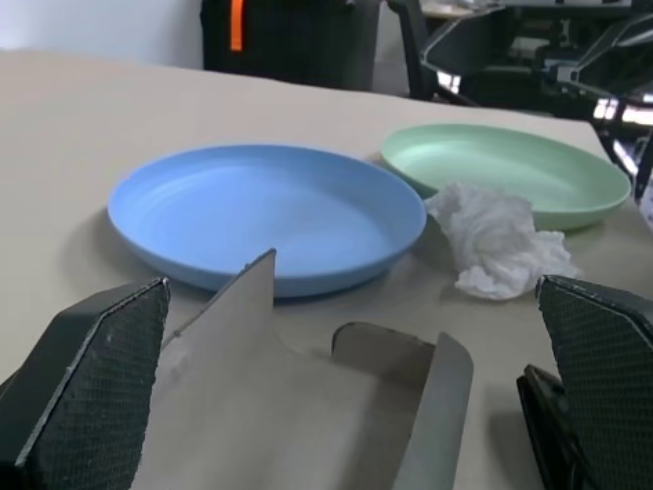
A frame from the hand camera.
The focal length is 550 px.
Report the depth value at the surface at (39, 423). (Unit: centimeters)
Its depth is about 5.7 cm.

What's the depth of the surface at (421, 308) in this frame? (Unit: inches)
I'd say 11.2 in.

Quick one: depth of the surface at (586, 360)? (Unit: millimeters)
The camera is 84 mm from the surface at (586, 360).

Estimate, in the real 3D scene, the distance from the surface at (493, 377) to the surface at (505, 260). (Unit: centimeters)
Around 9.3 cm, point to point.

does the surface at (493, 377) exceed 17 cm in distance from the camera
Yes.

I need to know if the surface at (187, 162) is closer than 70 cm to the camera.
Yes.

